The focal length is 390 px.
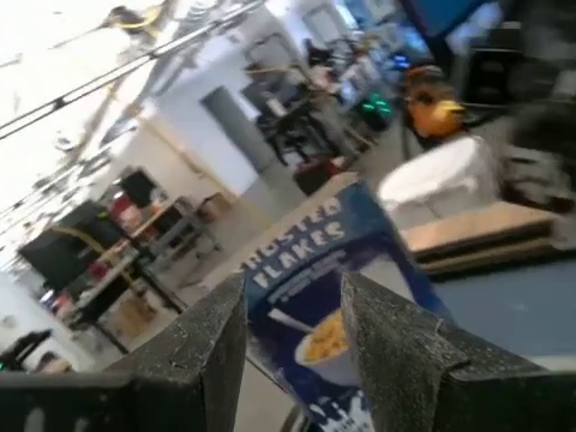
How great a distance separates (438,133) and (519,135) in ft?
9.990

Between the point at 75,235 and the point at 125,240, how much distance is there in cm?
30.0

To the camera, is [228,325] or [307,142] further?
[307,142]

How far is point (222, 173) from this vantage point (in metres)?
5.203

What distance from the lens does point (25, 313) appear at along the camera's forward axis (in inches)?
142.68

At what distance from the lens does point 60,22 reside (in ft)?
10.880

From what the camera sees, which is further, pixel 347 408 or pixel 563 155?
pixel 347 408

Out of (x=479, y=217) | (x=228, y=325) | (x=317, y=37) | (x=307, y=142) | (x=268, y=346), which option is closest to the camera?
(x=228, y=325)

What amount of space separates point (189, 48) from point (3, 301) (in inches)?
142.09

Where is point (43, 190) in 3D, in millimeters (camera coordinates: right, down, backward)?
(-2909, -307, -4439)

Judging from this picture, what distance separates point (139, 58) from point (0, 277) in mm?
2786

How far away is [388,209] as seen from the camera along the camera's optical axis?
65.67 inches

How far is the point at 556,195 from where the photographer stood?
0.306 m

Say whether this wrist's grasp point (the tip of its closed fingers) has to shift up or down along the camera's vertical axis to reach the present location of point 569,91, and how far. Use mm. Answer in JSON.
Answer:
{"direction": "up", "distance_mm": 108}

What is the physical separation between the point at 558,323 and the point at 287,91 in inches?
153.65

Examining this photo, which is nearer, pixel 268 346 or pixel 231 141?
pixel 268 346

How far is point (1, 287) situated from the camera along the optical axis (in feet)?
11.741

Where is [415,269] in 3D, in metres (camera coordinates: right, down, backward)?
(0.136, 0.057, -0.424)

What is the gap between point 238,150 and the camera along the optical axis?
17.283ft

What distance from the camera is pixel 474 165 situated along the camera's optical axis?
1.385 m

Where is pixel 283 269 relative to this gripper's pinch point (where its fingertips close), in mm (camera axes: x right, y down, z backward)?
(-9, 37, -303)

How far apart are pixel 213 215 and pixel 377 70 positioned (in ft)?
8.991

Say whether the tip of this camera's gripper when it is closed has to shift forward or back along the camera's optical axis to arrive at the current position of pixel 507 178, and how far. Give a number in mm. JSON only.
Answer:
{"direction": "forward", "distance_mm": 210}

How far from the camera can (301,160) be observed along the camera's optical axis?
4.221m

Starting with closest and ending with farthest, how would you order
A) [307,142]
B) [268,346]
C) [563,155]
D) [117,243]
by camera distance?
[563,155] → [268,346] → [117,243] → [307,142]

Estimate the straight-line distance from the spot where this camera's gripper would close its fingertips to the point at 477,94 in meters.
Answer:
0.292

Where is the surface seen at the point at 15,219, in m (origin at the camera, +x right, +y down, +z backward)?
(-3.083, 0.034, -4.181)
